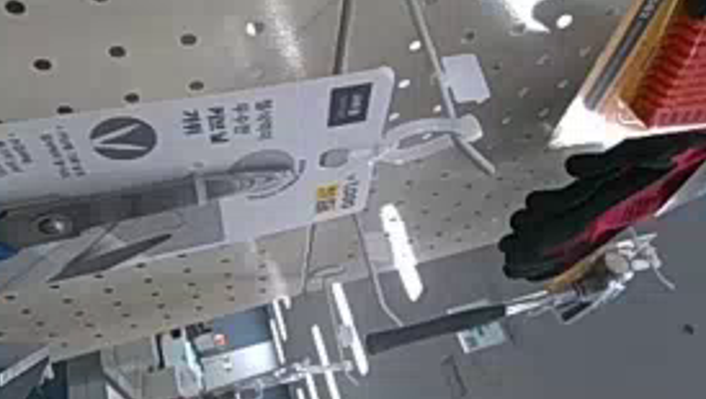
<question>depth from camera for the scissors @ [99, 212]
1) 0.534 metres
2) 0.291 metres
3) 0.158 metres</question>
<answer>3</answer>
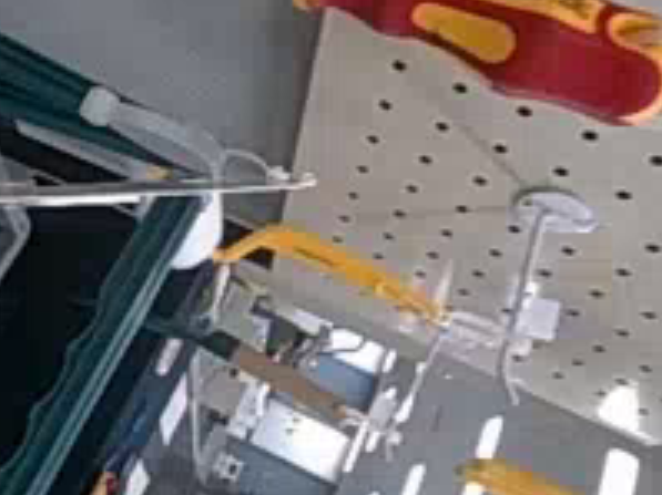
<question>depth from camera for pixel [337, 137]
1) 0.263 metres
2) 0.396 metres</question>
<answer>2</answer>
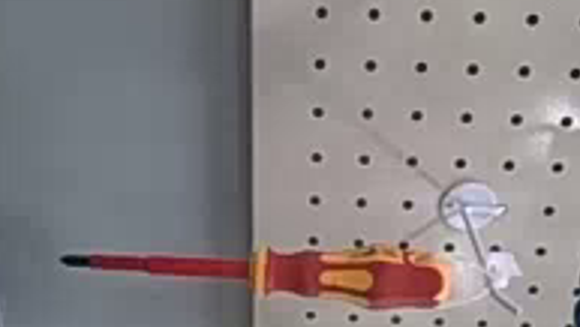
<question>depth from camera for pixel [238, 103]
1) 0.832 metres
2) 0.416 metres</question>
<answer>2</answer>
